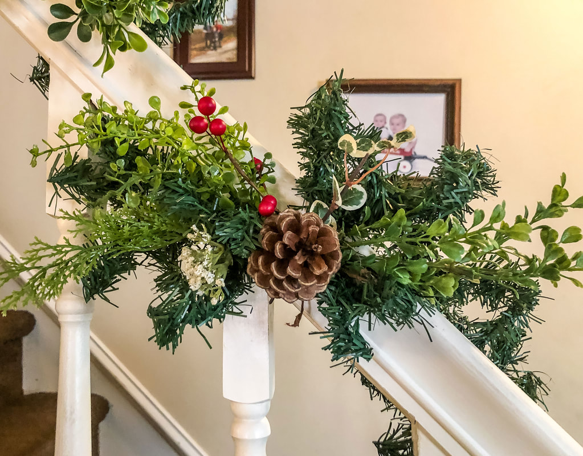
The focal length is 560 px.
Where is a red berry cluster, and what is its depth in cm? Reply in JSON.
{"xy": [220, 130], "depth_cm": 41.9}
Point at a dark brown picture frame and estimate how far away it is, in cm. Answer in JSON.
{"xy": [420, 89], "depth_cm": 109.8}
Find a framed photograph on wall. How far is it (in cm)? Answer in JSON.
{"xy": [407, 112], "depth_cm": 110.9}
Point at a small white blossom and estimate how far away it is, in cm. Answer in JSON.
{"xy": [204, 264], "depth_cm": 38.3}
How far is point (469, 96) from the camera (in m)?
1.10
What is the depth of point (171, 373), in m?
1.18
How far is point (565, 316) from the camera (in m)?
1.07
